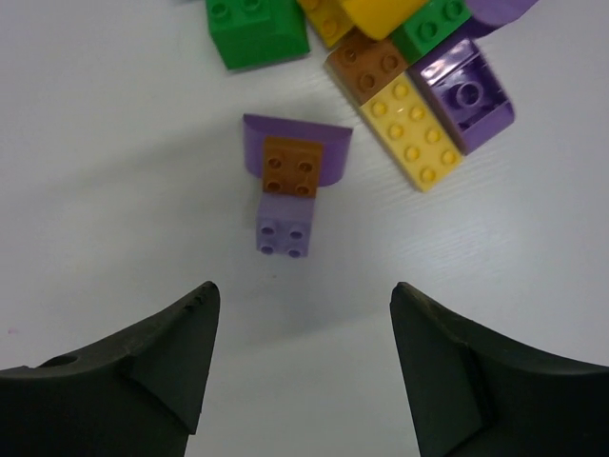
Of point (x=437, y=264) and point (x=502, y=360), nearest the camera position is point (x=502, y=360).
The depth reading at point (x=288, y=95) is 8.7 in.
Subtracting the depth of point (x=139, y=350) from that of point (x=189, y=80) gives 5.5 in.
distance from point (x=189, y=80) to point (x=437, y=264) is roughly 7.7 in
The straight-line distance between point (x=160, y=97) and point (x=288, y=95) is 3.0 in.
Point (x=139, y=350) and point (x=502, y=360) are 2.9 in apart.
